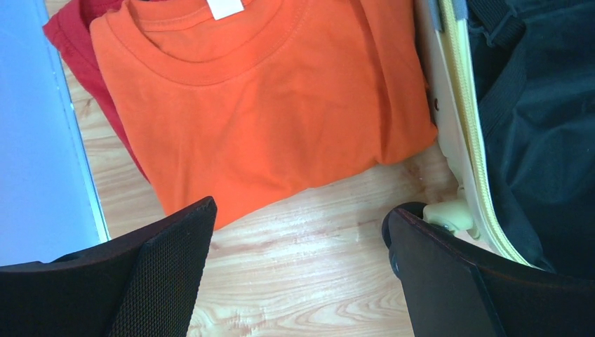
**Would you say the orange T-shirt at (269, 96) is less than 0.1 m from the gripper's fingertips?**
no

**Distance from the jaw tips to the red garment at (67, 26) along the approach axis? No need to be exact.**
approximately 18 cm

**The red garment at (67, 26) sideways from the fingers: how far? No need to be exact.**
left 21 cm

